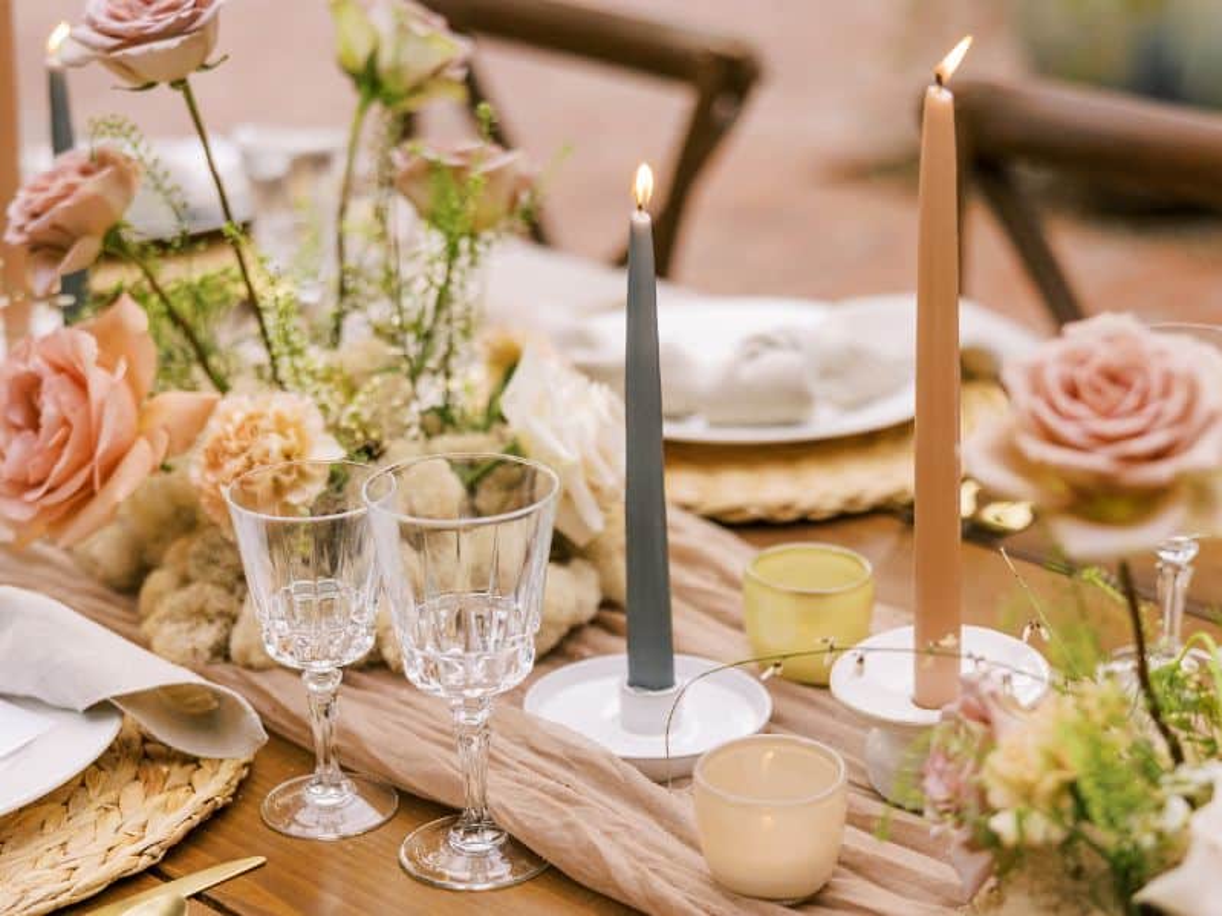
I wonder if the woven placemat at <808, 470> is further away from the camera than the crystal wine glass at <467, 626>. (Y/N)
Y
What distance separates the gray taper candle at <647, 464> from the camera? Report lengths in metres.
Approx. 1.120 metres
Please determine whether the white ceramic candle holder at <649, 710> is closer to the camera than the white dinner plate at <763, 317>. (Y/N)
Y
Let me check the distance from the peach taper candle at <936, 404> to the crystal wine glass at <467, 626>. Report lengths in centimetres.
Approx. 20.7 centimetres
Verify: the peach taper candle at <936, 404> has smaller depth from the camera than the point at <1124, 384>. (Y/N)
N
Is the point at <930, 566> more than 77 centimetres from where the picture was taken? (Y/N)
Y
